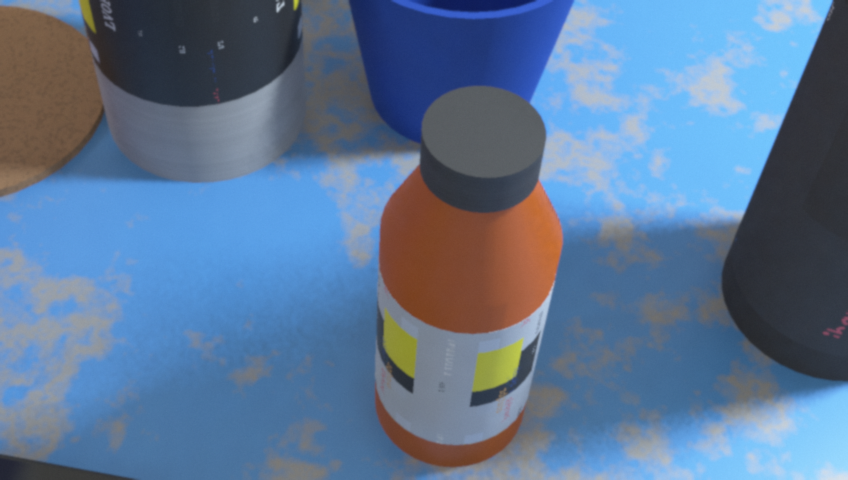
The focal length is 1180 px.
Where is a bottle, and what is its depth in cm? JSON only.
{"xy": [465, 280], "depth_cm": 29.4}
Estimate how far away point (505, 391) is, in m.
0.338
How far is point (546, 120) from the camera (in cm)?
46.2
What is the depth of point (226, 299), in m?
0.403
